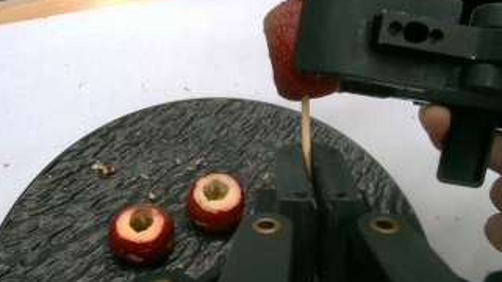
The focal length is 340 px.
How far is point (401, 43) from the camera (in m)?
0.09
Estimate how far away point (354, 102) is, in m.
0.30
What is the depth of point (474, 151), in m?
0.13
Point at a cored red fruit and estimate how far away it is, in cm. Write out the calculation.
Pixel: (216, 196)
Edge pixels: (186, 202), (244, 202)
Apparent span = 244 - 186 = 58 px
True span: about 3.0 cm
Depth = focal length * true span / apparent span = 340 * 3.0 / 58 = 17.6 cm
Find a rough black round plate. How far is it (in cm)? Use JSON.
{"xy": [55, 278], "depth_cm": 14.8}
